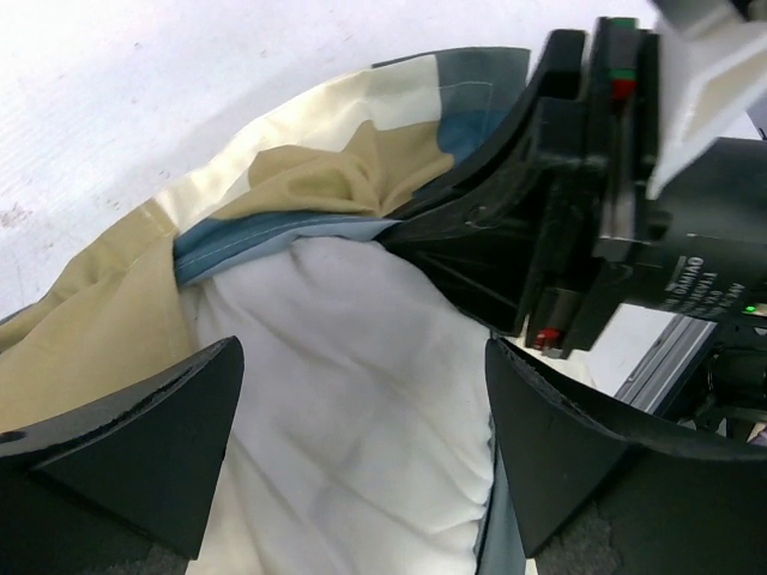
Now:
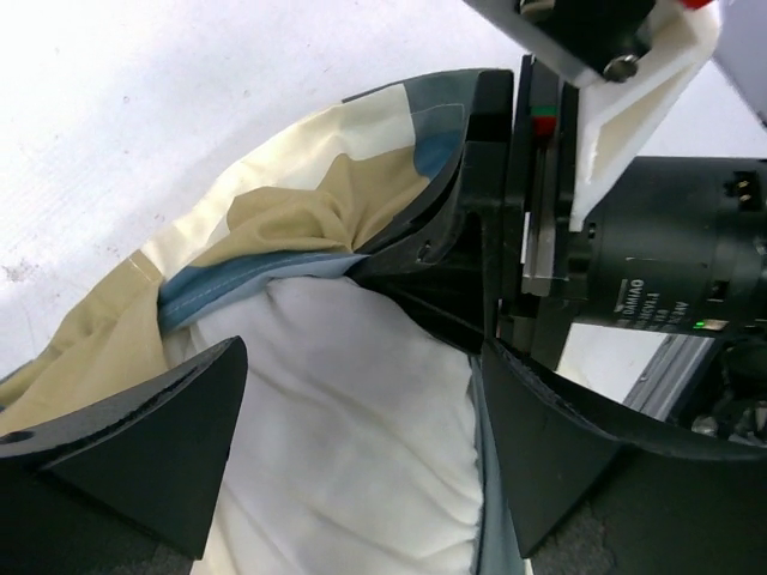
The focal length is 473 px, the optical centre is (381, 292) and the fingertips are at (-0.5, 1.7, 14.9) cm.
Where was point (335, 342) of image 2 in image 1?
[360, 307]
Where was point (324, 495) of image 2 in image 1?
[341, 461]
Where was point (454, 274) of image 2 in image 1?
[496, 245]
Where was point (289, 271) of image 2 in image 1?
[318, 230]
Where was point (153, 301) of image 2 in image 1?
[168, 252]
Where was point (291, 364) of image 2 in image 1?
[314, 326]
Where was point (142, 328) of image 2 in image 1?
[155, 279]
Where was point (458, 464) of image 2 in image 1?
[473, 442]
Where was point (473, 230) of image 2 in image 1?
[540, 191]
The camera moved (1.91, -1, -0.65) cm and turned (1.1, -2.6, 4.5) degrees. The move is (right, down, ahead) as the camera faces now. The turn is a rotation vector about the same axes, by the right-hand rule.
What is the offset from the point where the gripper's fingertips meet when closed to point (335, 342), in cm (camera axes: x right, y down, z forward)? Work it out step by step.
In image 1: (360, 307)
Lens distortion: small
With the camera's turn undone = (360, 307) rotated by (-1.1, 2.6, -4.5) degrees = (383, 317)
Disparity in x = 383 − 335 = 48 px
Pixels from centre = 383 − 381 = 2 px
Depth = (focal length × move right − pixels from centre × move ahead) ÷ disparity = (473 × 1.91 − 2 × (-0.65)) ÷ 48 = (903.43 − (-1.3)) ÷ 48 = 904.73 ÷ 48 = 18.8 cm
Right of the camera = (x − centre x) × depth ÷ focal length = (335 − 381) × 18.8 ÷ 473 = -1.8 cm
Down from the camera = (y − centre y) × depth ÷ focal length = (342 − 292) × 18.8 ÷ 473 = 2.0 cm
Offset = (right, down, depth) − fingertips = (-1.8, 2.0, 18.8) − (-0.5, 1.7, 14.9) = (-1.3, 0.3, 3.9) cm
Between the fingers? no
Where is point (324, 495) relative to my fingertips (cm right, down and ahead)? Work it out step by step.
In image 1: (341, 461)
Lens distortion: small
With the camera's turn undone = (341, 461) rotated by (-1.1, 2.6, -4.5) degrees = (376, 473)
Disparity in x = 376 − 324 = 52 px
Pixels from centre = 376 − 381 = -5 px
Depth = (focal length × move right − pixels from centre × move ahead) ÷ disparity = (473 × 1.91 − (-5) × (-0.65)) ÷ 52 = (903.43 − 3.25) ÷ 52 = 900.18 ÷ 52 = 17.3 cm
Right of the camera = (x − centre x) × depth ÷ focal length = (324 − 381) × 17.3 ÷ 473 = -2.1 cm
Down from the camera = (y − centre y) × depth ÷ focal length = (495 − 292) × 17.3 ÷ 473 = 7.4 cm
Offset = (right, down, depth) − fingertips = (-2.1, 7.4, 17.3) − (-0.5, 1.7, 14.9) = (-1.6, 5.7, 2.4) cm
Between the fingers? no
